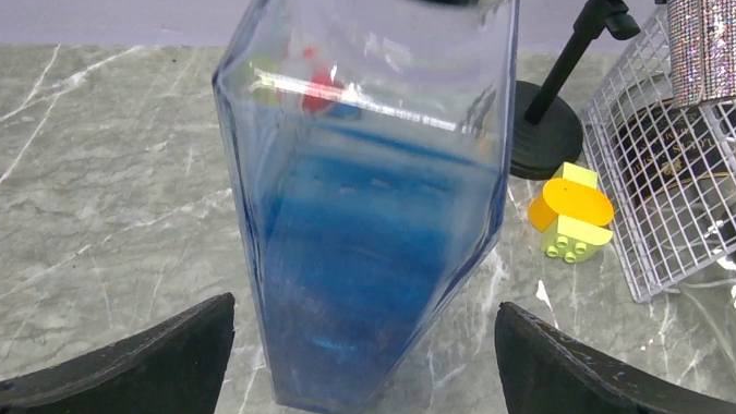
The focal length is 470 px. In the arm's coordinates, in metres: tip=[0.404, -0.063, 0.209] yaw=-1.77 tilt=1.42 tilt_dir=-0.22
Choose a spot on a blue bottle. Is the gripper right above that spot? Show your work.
Blue bottle: at (369, 207)
Going straight down, the gripper lands at: (363, 308)
Error right in the image: about -0.006 m
Error up in the image: about -0.003 m
Image right, in the arm's axes = (cos(yaw), sin(yaw)) = (cos(-1.77), sin(-1.77)) = (-0.198, -0.980)
Image up, in the arm's axes = (-sin(yaw), cos(yaw)) = (0.980, -0.198)
Move = error right * image right + error up * image up = -0.006 * (-0.198, -0.980) + (-0.003) * (0.980, -0.198) = (-0.002, 0.006) m
New position = tip + move = (0.404, -0.063) + (-0.002, 0.006) = (0.402, -0.057) m
Length of the move = sqrt((-0.002)^2 + 0.006^2) = 0.006 m
Lined up (within 0.02 m)? 0.006 < 0.02, so yes
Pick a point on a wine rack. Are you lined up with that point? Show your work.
Wine rack: at (685, 174)
Going straight down, the gripper lands at: (363, 308)
Error right in the image: about 0.250 m
Error up in the image: about 0.173 m
Image right, in the arm's axes = (cos(yaw), sin(yaw)) = (cos(-1.77), sin(-1.77)) = (-0.198, -0.980)
Image up, in the arm's axes = (-sin(yaw), cos(yaw)) = (0.980, -0.198)
Move = error right * image right + error up * image up = 0.250 * (-0.198, -0.980) + 0.173 * (0.980, -0.198) = (0.120, -0.279) m
New position = tip + move = (0.404, -0.063) + (0.120, -0.279) = (0.524, -0.342) m
Length of the move = sqrt(0.120^2 + (-0.279)^2) = 0.304 m
Lined up (within 0.02 m)? 0.304 >= 0.02, so no
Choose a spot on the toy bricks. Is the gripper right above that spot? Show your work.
Toy bricks: at (571, 212)
Going straight down, the gripper lands at: (363, 308)
Error right in the image: about 0.186 m
Error up in the image: about 0.168 m
Image right, in the arm's axes = (cos(yaw), sin(yaw)) = (cos(-1.77), sin(-1.77)) = (-0.198, -0.980)
Image up, in the arm's axes = (-sin(yaw), cos(yaw)) = (0.980, -0.198)
Move = error right * image right + error up * image up = 0.186 * (-0.198, -0.980) + 0.168 * (0.980, -0.198) = (0.128, -0.216) m
New position = tip + move = (0.404, -0.063) + (0.128, -0.216) = (0.532, -0.279) m
Length of the move = sqrt(0.128^2 + (-0.216)^2) = 0.251 m
Lined up (within 0.02 m)? 0.251 >= 0.02, so no
